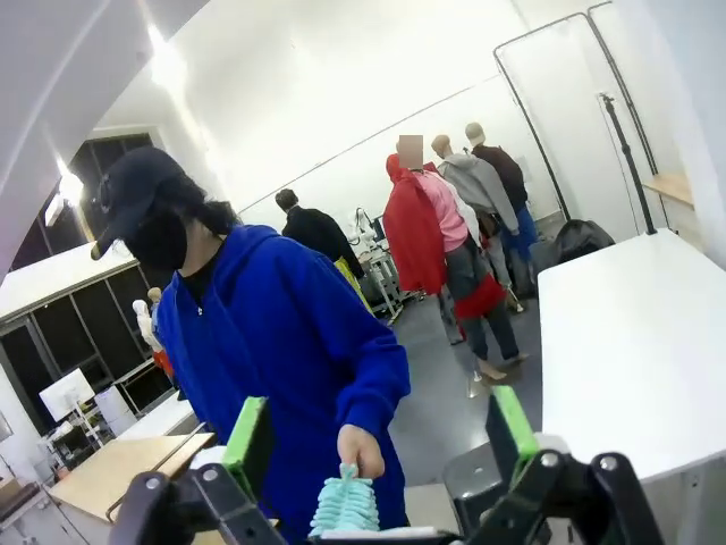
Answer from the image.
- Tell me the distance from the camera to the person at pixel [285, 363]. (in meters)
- Roughly 0.73 meters
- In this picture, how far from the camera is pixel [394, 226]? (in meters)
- Roughly 2.37 meters
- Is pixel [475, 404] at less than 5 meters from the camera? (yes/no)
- Yes
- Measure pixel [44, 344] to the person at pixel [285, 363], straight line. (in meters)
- Roughly 6.98 meters
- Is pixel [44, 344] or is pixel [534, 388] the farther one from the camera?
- Pixel [44, 344]
